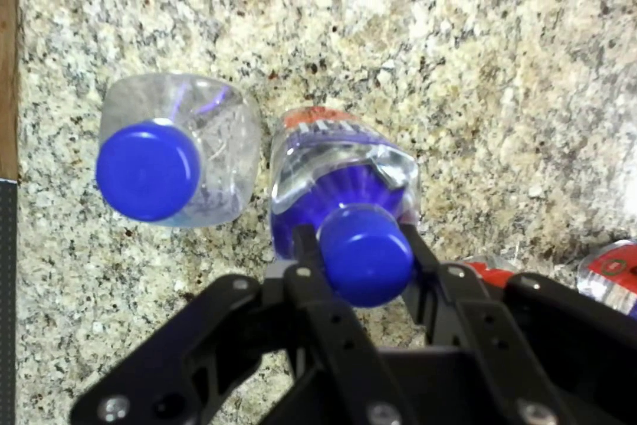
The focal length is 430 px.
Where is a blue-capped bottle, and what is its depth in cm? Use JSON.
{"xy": [342, 154], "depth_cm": 16.5}
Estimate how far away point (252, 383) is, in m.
0.358
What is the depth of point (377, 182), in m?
0.162
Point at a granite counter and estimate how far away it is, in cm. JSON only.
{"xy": [501, 106], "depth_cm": 30.6}
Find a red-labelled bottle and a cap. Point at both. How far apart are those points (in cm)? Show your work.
Red-labelled bottle: at (621, 272), depth ≈ 29.9 cm
Cap: at (367, 263), depth ≈ 13.4 cm
Gap across the image ≈ 21.1 cm
Depth gap = 29.9 - 13.4 = 16.5 cm
Distance = sqrt(gap across the image^2 + depth gap^2) = sqrt(21.1^2 + 16.5^2) = 26.8 cm
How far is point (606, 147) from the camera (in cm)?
31.6
